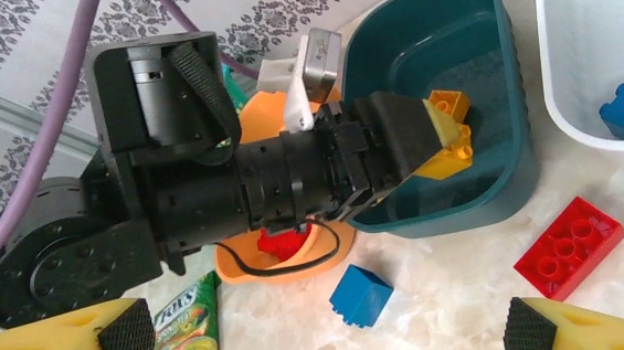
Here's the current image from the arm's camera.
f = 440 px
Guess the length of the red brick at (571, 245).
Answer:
2.5 inches
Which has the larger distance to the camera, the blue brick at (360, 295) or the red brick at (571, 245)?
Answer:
The blue brick
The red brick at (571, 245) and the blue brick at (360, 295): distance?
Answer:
6.5 inches
